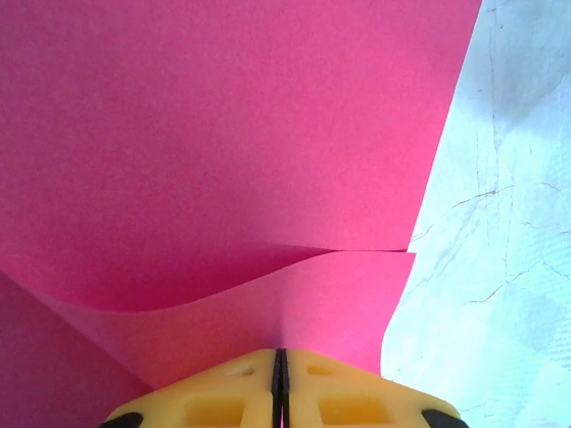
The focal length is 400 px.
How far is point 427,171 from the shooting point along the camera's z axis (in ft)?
0.343

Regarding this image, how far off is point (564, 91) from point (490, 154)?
0.152ft

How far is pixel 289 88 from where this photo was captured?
0.230 ft

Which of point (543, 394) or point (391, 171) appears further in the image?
point (543, 394)

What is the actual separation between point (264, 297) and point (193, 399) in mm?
24

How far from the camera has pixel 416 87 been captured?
9.1 cm

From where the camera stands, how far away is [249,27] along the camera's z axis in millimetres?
61

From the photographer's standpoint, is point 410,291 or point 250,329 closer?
point 250,329

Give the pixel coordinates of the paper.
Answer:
(211,125)

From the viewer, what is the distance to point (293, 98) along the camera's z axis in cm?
7.1

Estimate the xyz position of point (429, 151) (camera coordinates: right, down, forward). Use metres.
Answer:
(0.036, -0.016, 0.102)

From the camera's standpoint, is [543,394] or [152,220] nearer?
[152,220]

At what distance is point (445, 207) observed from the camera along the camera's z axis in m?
0.118

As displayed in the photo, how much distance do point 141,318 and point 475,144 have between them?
0.101 meters

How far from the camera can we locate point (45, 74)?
48mm

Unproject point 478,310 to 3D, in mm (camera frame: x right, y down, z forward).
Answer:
(78, 39, 162)

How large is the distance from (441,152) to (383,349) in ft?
0.202

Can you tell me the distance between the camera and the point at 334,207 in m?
0.088
